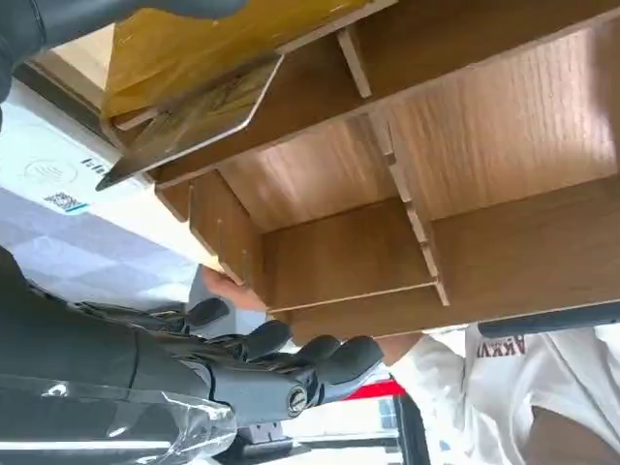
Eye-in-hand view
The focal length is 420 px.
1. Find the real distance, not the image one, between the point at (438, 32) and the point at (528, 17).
1.1 inches.
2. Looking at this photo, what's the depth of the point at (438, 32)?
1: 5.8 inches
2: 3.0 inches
1
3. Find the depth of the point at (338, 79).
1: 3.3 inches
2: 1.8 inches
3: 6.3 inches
3
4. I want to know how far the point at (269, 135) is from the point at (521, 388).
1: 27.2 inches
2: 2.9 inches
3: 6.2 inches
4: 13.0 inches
1
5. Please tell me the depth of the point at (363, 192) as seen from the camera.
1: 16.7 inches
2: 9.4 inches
2
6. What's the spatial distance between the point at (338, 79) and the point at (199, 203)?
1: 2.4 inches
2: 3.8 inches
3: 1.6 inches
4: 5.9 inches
2
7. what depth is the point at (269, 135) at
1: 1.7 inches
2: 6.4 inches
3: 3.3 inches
2
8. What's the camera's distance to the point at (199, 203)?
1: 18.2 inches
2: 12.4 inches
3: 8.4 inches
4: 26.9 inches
3
